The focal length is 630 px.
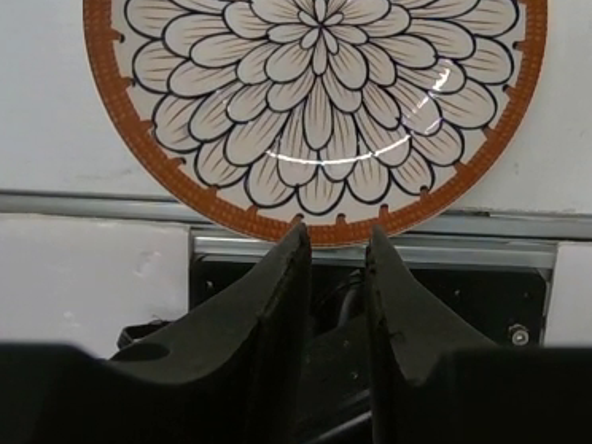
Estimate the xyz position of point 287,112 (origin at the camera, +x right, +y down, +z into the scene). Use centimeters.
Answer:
(-0.4, -5.5, 30.9)

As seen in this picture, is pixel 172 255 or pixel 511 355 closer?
pixel 511 355

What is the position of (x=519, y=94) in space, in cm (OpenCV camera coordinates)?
(10.3, -5.9, 27.5)

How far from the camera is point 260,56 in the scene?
0.301 m

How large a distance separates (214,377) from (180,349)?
20 millimetres

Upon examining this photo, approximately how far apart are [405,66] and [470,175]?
6.2cm

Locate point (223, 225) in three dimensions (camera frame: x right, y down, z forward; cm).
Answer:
(-3.4, 0.1, 30.2)

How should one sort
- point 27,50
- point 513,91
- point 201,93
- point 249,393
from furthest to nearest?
point 27,50
point 201,93
point 513,91
point 249,393

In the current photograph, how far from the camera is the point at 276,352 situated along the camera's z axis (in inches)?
3.53

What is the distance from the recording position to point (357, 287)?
32.8 cm

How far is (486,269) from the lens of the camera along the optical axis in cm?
34.6

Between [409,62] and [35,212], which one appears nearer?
[409,62]

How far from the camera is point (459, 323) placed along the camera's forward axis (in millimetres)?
90

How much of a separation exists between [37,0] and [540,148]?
0.897 feet

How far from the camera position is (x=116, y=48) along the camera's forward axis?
0.936 feet

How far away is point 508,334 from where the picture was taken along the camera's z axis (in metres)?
0.356

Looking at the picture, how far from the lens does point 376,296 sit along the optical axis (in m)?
0.100

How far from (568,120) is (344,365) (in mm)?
189

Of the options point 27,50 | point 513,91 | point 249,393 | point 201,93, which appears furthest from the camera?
point 27,50

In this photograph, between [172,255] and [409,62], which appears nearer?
[409,62]

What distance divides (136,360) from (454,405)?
5.1 centimetres

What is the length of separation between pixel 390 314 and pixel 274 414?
0.070 feet

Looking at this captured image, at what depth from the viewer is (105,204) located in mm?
352
